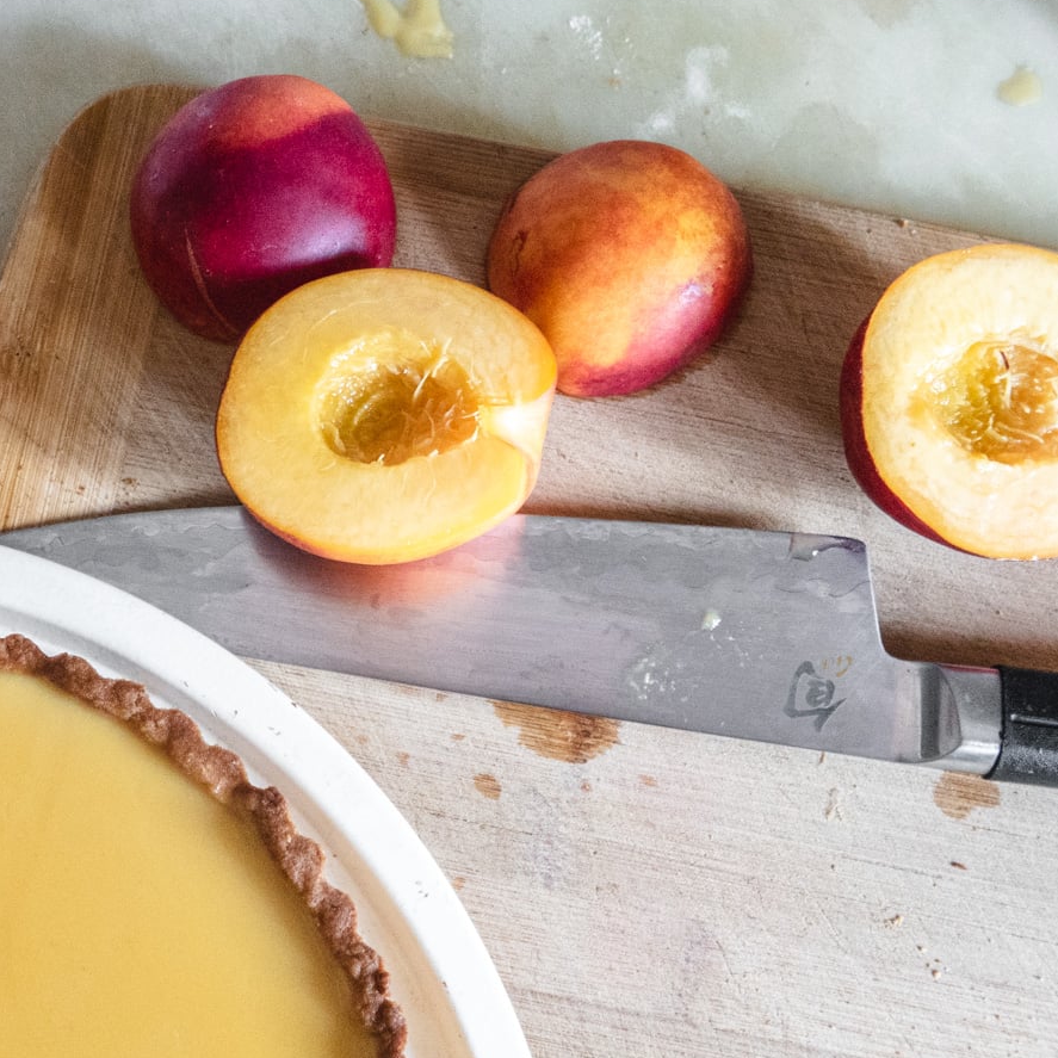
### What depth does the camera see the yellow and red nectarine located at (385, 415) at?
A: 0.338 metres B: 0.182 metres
A

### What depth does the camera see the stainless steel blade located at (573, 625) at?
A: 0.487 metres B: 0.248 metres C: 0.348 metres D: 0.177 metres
C

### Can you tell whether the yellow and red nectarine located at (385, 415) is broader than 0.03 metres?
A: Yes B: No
A

